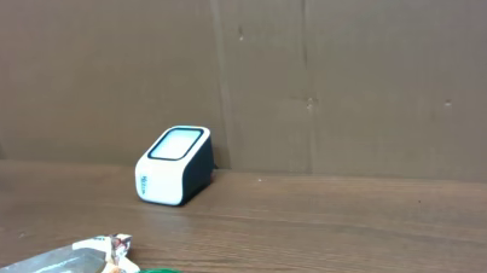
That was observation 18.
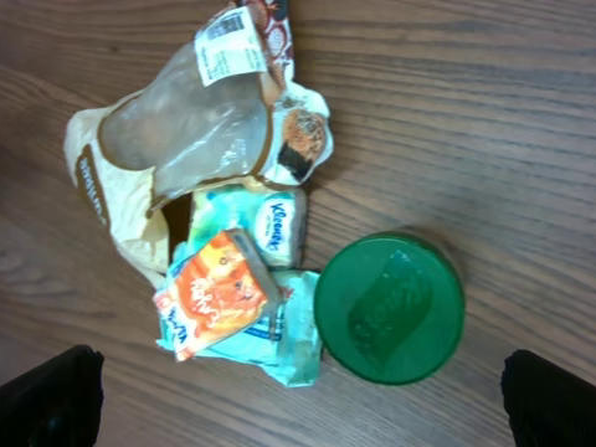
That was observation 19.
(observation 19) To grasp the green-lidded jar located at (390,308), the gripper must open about 2.5 inches.
